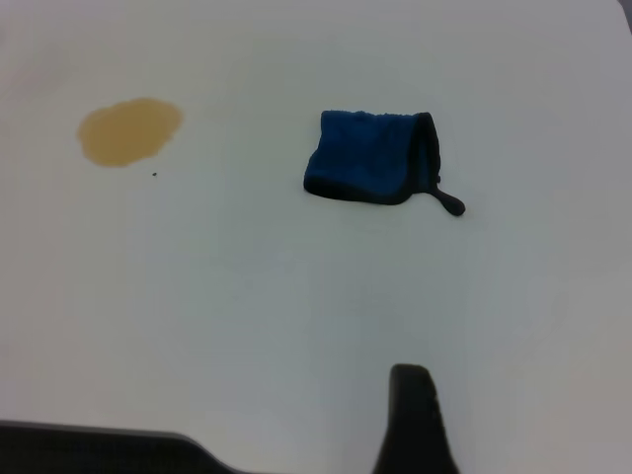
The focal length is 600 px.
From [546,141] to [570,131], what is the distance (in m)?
0.031

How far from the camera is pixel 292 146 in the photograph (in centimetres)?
61.0

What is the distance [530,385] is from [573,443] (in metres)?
0.051

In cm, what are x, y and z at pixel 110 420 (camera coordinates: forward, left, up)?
(46.2, 15.3, -13.6)

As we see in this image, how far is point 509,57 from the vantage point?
2.248 feet

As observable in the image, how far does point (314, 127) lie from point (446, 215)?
166mm

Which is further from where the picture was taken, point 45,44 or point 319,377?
point 45,44

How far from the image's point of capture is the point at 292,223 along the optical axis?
1.836 feet

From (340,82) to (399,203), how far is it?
0.564 feet

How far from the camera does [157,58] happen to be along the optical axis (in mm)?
673

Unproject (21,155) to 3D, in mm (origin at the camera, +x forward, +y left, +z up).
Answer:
(596, 284, 85)

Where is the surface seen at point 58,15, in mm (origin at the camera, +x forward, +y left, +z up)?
(708, 294, 265)

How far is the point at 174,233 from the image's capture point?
21.72 inches

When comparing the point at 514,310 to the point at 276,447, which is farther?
the point at 514,310

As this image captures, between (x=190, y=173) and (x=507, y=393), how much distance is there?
1.146 feet

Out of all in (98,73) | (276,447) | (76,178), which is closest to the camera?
(276,447)

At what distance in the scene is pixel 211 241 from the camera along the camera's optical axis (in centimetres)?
54.8

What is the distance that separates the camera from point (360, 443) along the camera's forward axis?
453 millimetres

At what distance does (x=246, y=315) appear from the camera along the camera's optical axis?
50.9cm

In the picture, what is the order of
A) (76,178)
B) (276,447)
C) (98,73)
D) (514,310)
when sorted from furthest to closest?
(98,73) → (76,178) → (514,310) → (276,447)

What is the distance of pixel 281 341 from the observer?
0.497 meters

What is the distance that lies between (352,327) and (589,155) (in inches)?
12.21
